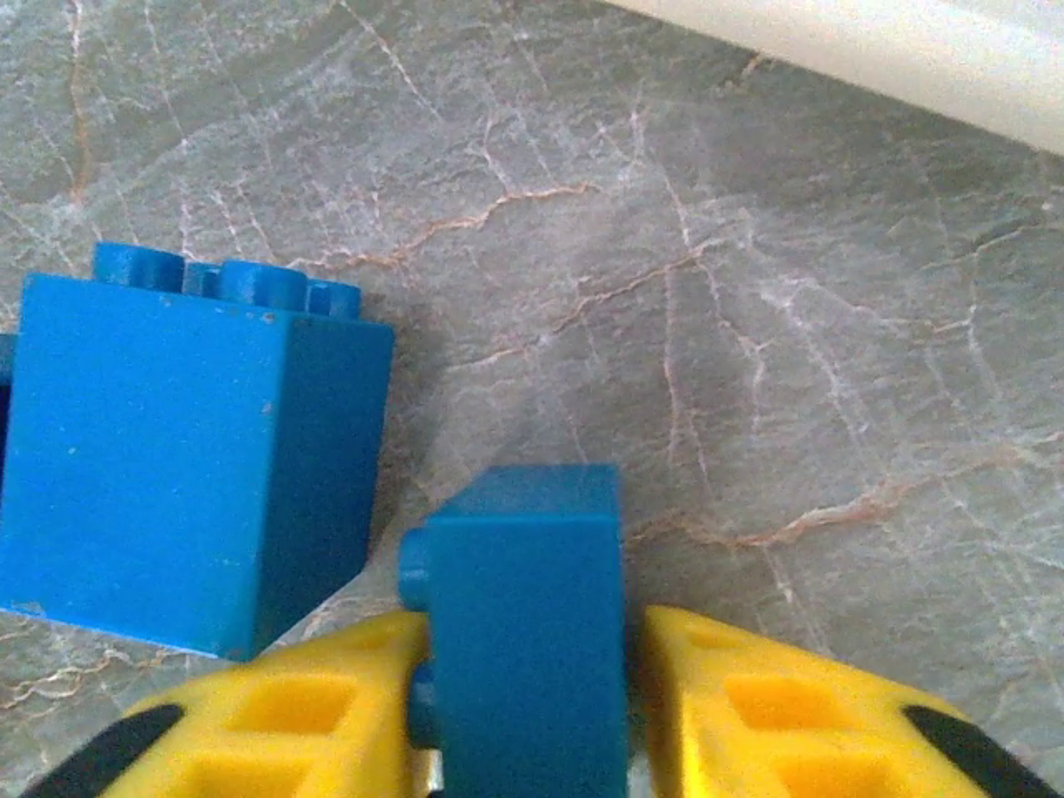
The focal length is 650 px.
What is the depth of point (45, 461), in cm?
7.0
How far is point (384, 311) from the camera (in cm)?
9.7
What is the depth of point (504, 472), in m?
0.09
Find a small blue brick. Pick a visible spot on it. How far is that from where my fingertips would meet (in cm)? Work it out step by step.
Where the fingertips would meet: pixel (541, 638), depth ≈ 9.3 cm
Small blue brick: pixel (524, 574), depth ≈ 6.7 cm
Ahead = object depth − fingertip depth = 6.7 − 9.3 = -2.6 cm
Right of the fingertips ≈ -0.2 cm
Down from the fingertips ≈ -1.6 cm
Distance = √(ahead² + right² + down²) = √((-2.6)² + (-0.2)² + (-1.6)²) = 3.1 cm
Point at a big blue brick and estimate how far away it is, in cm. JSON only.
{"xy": [183, 466], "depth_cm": 6.8}
